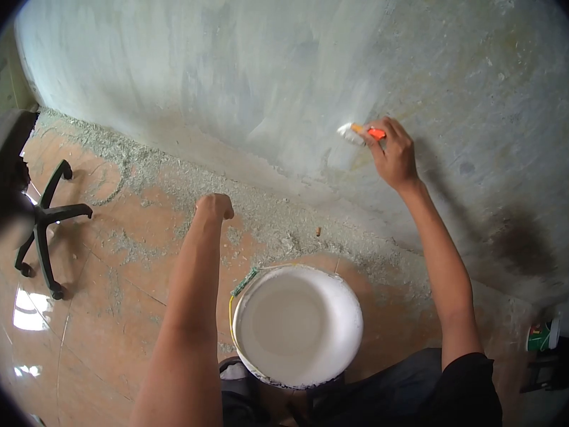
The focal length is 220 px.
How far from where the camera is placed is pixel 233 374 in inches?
18.13

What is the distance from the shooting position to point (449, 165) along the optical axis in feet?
1.255

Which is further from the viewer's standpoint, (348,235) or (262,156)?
(348,235)

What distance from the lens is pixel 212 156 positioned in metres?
0.679

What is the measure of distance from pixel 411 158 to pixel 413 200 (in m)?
0.067

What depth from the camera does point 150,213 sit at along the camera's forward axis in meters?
0.635

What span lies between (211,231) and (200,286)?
108 mm

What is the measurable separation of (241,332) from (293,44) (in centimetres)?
55.3

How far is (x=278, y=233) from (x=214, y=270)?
423 millimetres

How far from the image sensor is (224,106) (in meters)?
0.471

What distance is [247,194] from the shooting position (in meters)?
0.734

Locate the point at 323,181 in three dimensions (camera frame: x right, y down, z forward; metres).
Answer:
(0.109, -0.089, 0.606)

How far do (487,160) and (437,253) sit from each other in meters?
0.287

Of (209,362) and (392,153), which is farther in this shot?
(392,153)

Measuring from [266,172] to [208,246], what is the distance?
402 millimetres

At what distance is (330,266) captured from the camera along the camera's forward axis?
698 mm

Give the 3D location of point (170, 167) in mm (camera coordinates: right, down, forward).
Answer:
(-424, -169, 718)

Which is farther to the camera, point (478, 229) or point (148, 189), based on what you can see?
point (148, 189)

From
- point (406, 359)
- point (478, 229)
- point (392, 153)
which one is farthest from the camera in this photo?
point (478, 229)

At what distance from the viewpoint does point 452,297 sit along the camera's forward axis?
24.7cm

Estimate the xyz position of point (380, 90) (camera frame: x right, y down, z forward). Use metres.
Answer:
(0.171, -0.220, 0.318)

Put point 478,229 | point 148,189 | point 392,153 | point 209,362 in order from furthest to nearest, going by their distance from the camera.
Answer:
1. point 148,189
2. point 478,229
3. point 392,153
4. point 209,362

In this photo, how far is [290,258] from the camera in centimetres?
67.7
